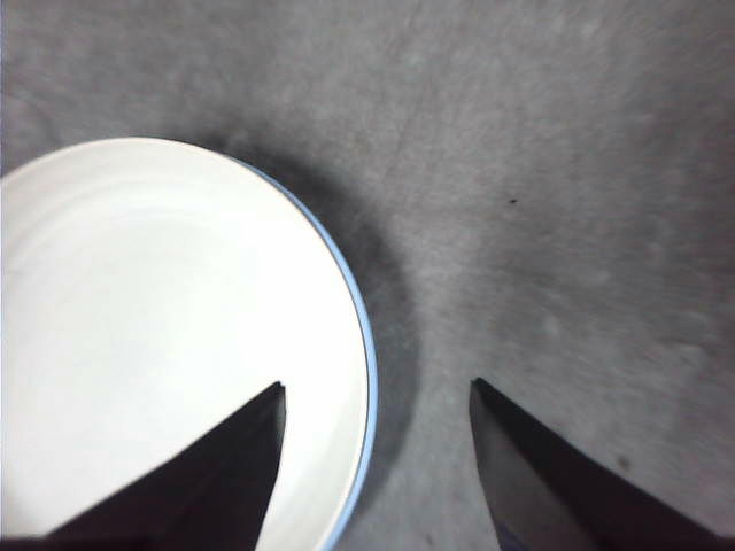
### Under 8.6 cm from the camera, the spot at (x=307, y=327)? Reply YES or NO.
NO

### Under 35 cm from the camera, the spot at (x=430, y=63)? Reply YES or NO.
YES

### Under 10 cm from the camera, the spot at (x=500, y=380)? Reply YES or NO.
NO

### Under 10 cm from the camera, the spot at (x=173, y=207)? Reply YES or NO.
NO

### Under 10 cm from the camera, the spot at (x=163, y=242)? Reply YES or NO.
NO

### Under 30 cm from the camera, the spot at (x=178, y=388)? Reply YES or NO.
YES

